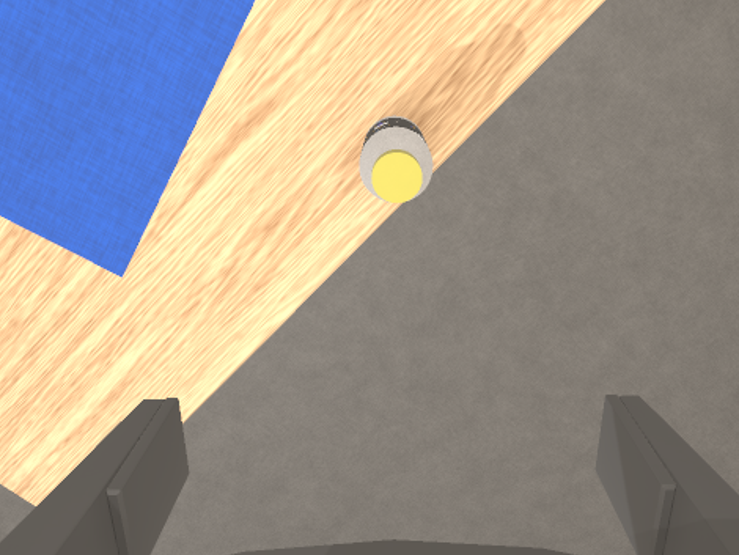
Question: Which is farther away in this picture, point (x=194, y=422) or the bottle near (x=395, y=161)? Tell me briefly.
Answer: Given point (x=194, y=422) and the bottle near (x=395, y=161), the farther one from the lens is point (x=194, y=422).

Question: Can you see whether point (x=120, y=159) or point (x=326, y=455) is farther from the camera? Tell me briefly.
Answer: Looking at point (x=120, y=159) and point (x=326, y=455), the one further back is point (x=326, y=455).

Question: What's the 3D distance point (x=194, y=422) to the bottle near (x=395, y=161)? Tell me briefly.
Answer: The estimated distance from the bottle near (x=395, y=161) to point (x=194, y=422) is 129 centimeters.

